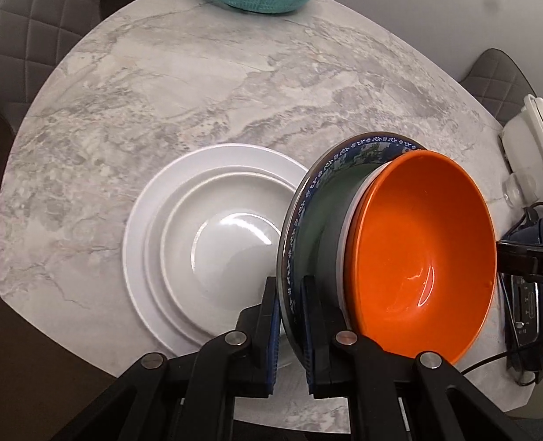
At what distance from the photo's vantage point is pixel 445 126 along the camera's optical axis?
1.451 ft

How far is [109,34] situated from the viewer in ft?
0.964

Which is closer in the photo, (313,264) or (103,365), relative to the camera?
(313,264)

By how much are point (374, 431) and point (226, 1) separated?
0.539m

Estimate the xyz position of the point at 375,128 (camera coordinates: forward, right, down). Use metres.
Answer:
(0.369, 0.154, -0.139)

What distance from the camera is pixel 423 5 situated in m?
0.658

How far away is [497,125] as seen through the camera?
56.6 cm

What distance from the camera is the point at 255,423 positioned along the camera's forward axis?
0.716 ft

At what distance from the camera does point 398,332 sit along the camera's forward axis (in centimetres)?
13.0

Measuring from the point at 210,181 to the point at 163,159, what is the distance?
74 mm

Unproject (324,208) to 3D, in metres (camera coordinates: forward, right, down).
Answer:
(0.133, 0.026, -0.006)

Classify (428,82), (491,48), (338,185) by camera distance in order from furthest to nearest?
(491,48), (428,82), (338,185)

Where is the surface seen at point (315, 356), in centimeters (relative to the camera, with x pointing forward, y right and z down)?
(7.3, 1.3, 4.1)

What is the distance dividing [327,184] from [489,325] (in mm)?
458

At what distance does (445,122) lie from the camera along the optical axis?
448 millimetres

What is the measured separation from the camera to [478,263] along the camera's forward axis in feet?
0.426

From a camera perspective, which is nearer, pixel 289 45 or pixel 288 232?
pixel 288 232

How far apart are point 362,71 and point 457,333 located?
444mm

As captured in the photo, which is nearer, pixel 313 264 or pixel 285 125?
pixel 313 264

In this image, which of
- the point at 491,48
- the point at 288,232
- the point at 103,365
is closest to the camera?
the point at 288,232

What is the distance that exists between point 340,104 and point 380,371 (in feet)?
1.234

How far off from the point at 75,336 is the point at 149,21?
1.476ft

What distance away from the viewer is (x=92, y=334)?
7.88 inches
